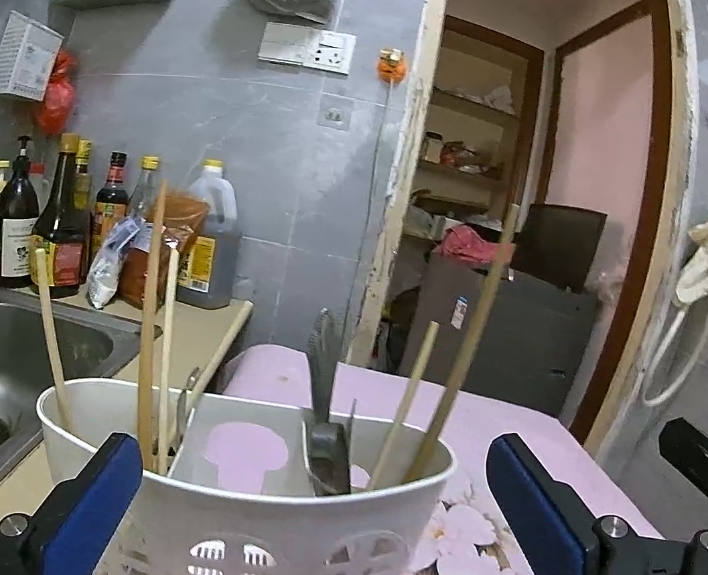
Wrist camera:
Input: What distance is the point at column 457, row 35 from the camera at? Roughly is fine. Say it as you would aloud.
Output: one thousand eight hundred fifteen millimetres
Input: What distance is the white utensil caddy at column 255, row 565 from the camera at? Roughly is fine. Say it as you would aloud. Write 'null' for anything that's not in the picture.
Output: one hundred thirty-two millimetres
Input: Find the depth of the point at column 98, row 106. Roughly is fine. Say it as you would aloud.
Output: six hundred sixty-two millimetres
